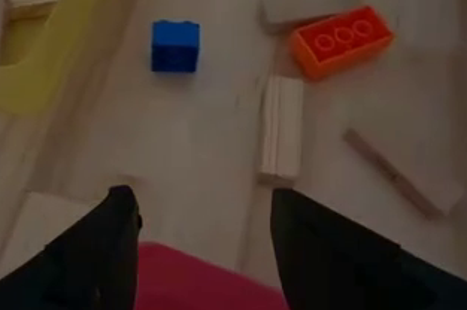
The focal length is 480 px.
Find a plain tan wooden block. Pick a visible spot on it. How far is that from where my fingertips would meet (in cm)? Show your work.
Where the fingertips would meet: pixel (210, 213), depth ≈ 11.0 cm
Plain tan wooden block: pixel (282, 128), depth ≈ 31.1 cm
Ahead = object depth - fingertip depth = 31.1 - 11.0 = 20.1 cm
Right of the fingertips ≈ 6.5 cm
Down from the fingertips ≈ -1.9 cm
Total distance = √(ahead² + right² + down²) = √(20.1² + 6.5² + (-1.9)²) = 21.2 cm
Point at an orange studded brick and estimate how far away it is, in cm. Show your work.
Pixel: (340, 40)
Edge pixels: (293, 60), (383, 21)
Size in the image = √((383 - 293)² + (60 - 21)²) = 98 px
Actual size ≈ 7.2 cm
Distance from the camera = focal length × actual size / size in the image = 480 × 7.2 / 98 = 35.3 cm
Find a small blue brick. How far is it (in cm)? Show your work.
Pixel: (176, 46)
Edge pixels: (175, 21), (175, 72)
Size in the image = 72 - 21 = 51 px
Actual size ≈ 3.5 cm
Distance from the camera = focal length × actual size / size in the image = 480 × 3.5 / 51 = 32.9 cm
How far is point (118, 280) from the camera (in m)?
0.080
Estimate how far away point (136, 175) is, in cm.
30.8
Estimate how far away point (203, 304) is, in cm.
27.2
